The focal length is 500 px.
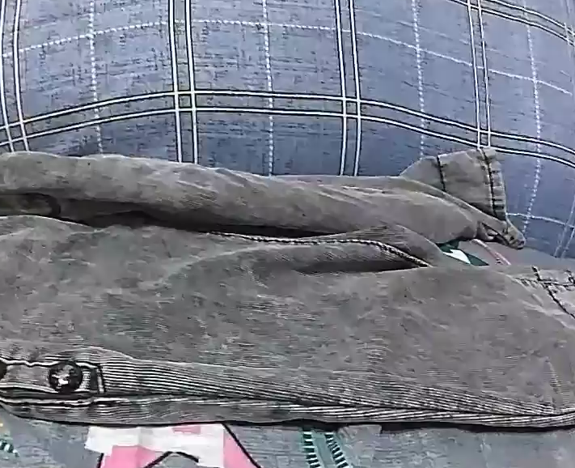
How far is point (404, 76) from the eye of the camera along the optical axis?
0.466 meters

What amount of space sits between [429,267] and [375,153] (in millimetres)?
179

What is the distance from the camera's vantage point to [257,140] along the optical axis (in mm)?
447

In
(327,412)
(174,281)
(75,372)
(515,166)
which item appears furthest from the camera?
(515,166)

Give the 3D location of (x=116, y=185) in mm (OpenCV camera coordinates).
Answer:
(-106, -33, 303)

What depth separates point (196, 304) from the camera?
0.815 ft

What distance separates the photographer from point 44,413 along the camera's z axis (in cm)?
16.5

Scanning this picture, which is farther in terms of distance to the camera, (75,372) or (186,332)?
(186,332)

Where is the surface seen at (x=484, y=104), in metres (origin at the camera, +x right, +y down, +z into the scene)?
(0.214, -0.142, 0.489)

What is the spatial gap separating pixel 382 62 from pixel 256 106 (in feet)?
0.438

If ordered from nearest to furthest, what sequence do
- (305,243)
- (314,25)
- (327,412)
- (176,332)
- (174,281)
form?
(327,412) < (176,332) < (174,281) < (305,243) < (314,25)

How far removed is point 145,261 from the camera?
277 mm

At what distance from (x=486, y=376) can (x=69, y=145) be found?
1.218ft

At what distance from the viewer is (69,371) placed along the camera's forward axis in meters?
0.168

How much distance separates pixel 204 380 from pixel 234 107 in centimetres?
30.2

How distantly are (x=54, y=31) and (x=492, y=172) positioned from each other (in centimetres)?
41.7

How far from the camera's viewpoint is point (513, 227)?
525 millimetres

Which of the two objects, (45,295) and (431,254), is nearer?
(45,295)

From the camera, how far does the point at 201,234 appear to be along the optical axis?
1.045 ft

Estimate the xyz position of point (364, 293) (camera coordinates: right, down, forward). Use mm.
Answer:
(45, 33, 289)

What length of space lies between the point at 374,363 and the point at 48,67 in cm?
35.5

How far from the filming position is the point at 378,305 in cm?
28.1

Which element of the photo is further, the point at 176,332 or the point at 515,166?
the point at 515,166
